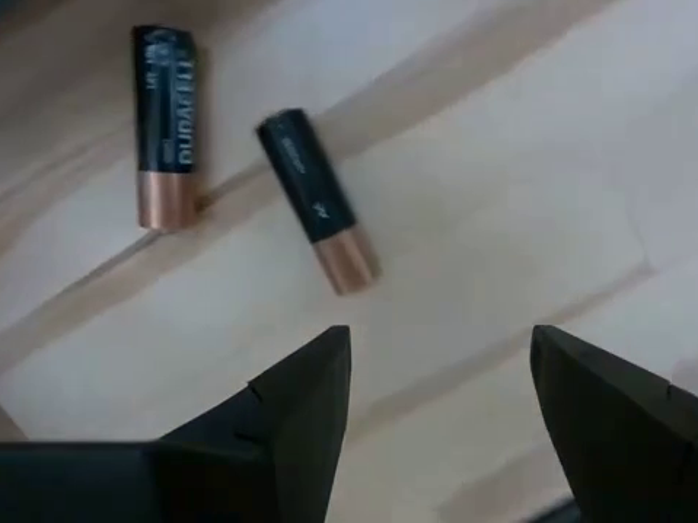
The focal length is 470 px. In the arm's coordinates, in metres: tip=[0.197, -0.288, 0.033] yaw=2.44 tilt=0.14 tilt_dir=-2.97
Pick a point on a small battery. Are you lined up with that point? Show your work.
Small battery: pixel (163, 44)
Spot straight below the gripper: (419, 300)
Error right in the picture ≈ -0.067 m
Error up in the picture ≈ 0.072 m
Picture right, in the arm's axes = (cos(yaw), sin(yaw)) = (cos(2.44), sin(2.44)) = (-0.764, 0.645)
Picture up, in the arm's axes = (-sin(yaw), cos(yaw)) = (-0.645, -0.764)
Move = error right × picture right + error up × picture up = -0.067 × (-0.764, 0.645) + 0.072 × (-0.645, -0.764) = (0.005, -0.098) m
Target = tip + move = (0.197, -0.288) + (0.005, -0.098) = (0.202, -0.386) m
Distance to move = √(0.005² + (-0.098)²) = 0.098 m
Lined up (within 0.02 m)? 0.098 ≥ 0.02, so no
